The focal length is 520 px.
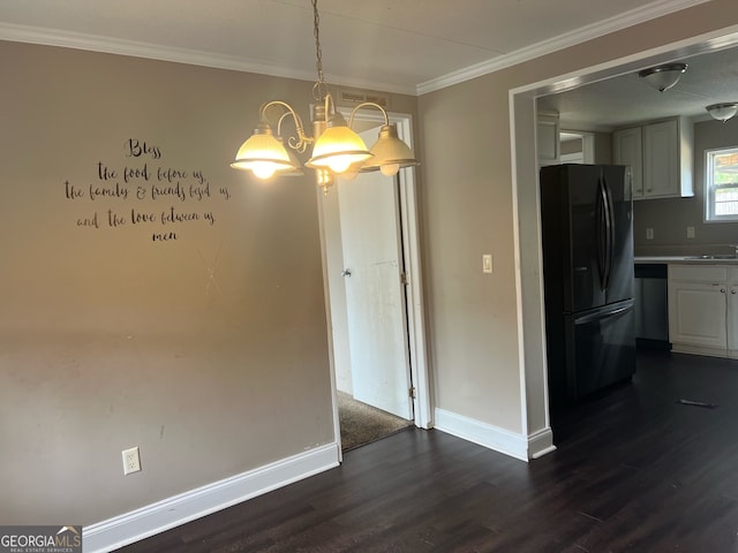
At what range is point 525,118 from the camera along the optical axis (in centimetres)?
290

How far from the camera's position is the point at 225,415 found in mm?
2689

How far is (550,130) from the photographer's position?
4004mm

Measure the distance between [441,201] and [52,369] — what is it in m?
2.32

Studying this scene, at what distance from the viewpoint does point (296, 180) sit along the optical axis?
286cm

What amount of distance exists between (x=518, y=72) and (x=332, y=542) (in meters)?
2.57

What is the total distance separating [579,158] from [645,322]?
185cm

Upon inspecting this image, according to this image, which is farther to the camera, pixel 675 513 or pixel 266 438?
pixel 266 438

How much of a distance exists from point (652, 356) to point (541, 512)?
312 cm

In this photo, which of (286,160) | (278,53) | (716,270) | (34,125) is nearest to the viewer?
(286,160)

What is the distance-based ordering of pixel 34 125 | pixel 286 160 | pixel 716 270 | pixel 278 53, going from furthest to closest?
pixel 716 270, pixel 278 53, pixel 34 125, pixel 286 160

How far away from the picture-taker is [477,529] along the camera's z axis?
2.36 metres

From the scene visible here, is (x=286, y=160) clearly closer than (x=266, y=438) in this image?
Yes

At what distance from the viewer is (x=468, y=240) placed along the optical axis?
10.5 ft

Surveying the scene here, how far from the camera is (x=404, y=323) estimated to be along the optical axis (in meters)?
3.56

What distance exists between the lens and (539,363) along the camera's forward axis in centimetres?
307

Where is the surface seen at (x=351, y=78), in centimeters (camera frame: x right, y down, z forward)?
(-11, -117, 305)

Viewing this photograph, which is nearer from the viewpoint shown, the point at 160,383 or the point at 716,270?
the point at 160,383

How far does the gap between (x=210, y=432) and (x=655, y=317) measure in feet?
14.6

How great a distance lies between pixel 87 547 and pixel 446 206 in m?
2.62

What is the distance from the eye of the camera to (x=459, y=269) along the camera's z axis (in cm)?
329

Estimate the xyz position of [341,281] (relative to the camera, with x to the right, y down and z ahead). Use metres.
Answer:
(-0.23, 0.04, 4.30)

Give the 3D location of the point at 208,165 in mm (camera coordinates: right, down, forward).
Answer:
(-808, -559, 2592)
